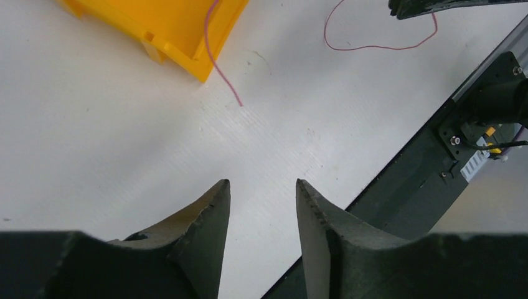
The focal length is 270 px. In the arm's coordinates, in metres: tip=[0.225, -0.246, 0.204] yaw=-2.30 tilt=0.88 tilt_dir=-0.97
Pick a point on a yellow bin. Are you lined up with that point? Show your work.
Yellow bin: at (164, 23)
Going straight down, the gripper lands at: (224, 162)
Gap right in the picture ≈ -0.067 m
Gap up in the picture ≈ 0.156 m
Picture right, in the arm's axes = (cos(yaw), sin(yaw)) = (cos(-2.30), sin(-2.30)) = (-0.666, -0.746)
Picture up, in the arm's axes = (-sin(yaw), cos(yaw)) = (0.746, -0.666)
Move = gap right × picture right + gap up × picture up = -0.067 × (-0.666, -0.746) + 0.156 × (0.746, -0.666) = (0.161, -0.054) m
Target = tip + move = (0.225, -0.246) + (0.161, -0.054) = (0.386, -0.300) m
Distance to move = √(0.161² + (-0.054)²) = 0.170 m
Lined up (within 0.02 m)? 0.170 ≥ 0.02, so no
